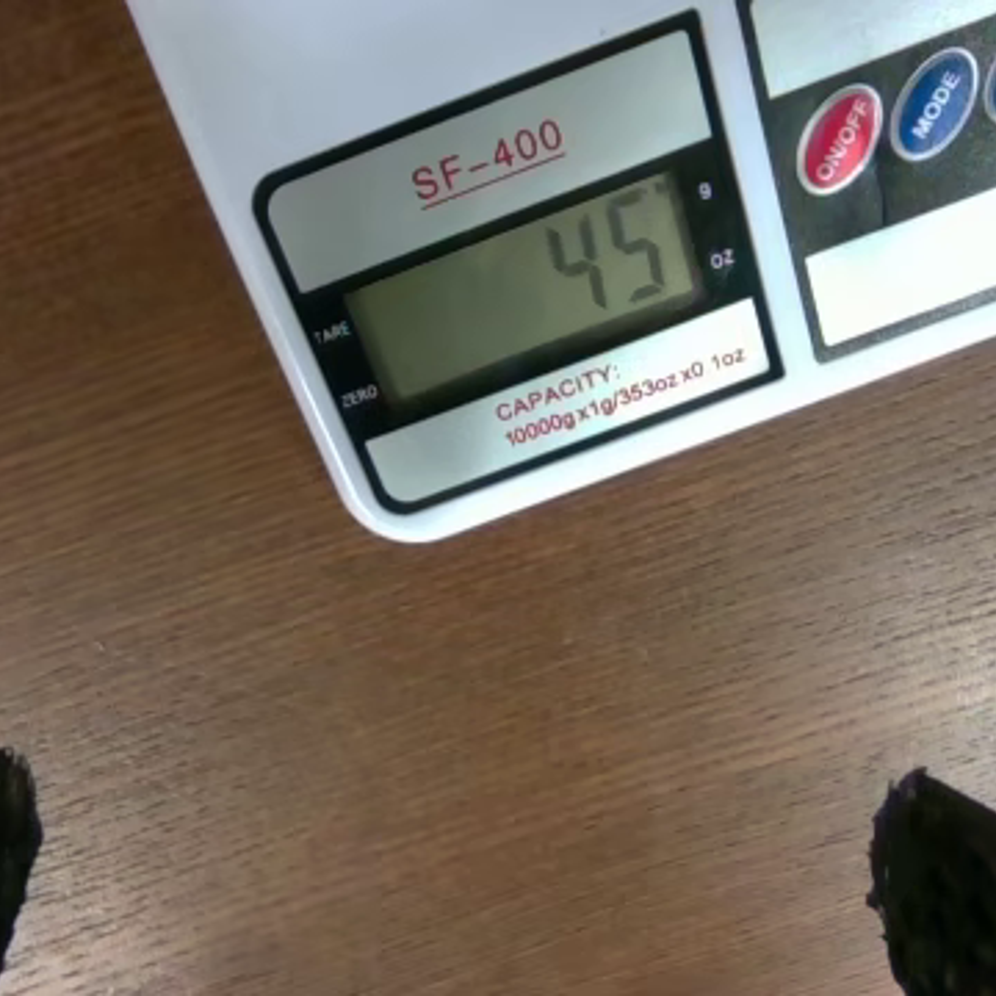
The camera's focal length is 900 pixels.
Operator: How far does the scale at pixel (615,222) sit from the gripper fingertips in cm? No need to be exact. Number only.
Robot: 9
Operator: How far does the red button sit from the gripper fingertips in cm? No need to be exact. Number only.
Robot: 11
